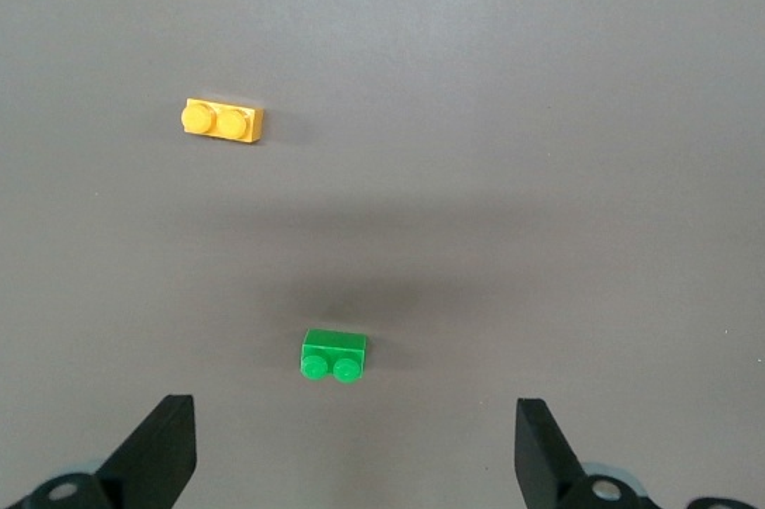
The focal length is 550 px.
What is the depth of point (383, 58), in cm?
52.5
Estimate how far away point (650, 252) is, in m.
0.569
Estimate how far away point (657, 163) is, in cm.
54.8
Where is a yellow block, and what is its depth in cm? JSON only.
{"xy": [214, 120], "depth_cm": 49.7}
